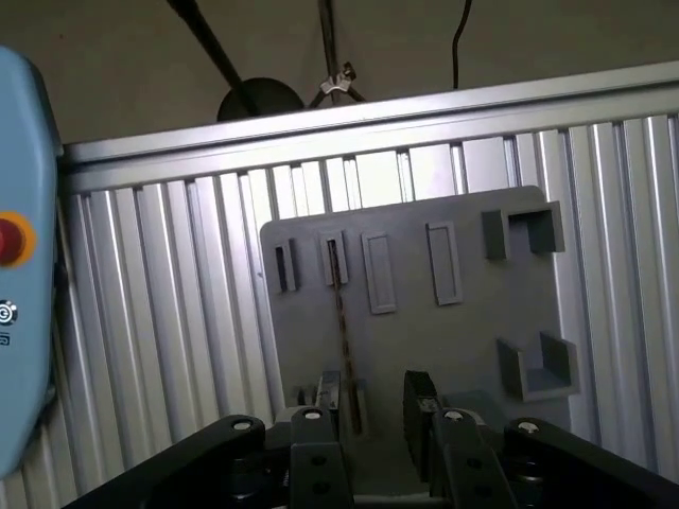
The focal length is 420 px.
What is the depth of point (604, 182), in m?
0.31
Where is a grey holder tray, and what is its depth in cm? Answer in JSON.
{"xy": [449, 292], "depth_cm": 29.7}
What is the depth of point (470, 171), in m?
0.31
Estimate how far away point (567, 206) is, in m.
0.31
